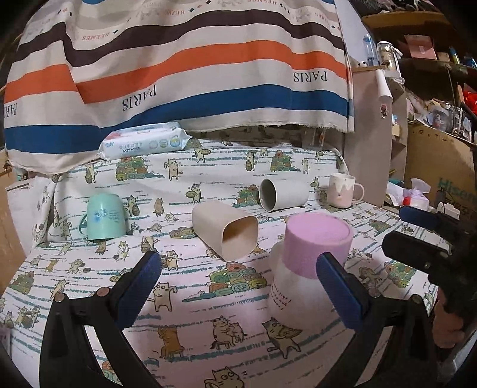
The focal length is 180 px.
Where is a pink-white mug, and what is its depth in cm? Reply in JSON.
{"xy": [343, 191], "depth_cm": 45.7}
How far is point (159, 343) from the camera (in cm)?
12.6
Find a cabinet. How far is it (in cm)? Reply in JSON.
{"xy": [376, 149], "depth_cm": 47.1}
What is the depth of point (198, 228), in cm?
30.9
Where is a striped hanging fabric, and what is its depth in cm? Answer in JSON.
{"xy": [185, 69], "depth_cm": 36.8}
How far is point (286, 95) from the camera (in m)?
0.43
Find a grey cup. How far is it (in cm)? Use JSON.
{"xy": [283, 195], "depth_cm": 42.4}
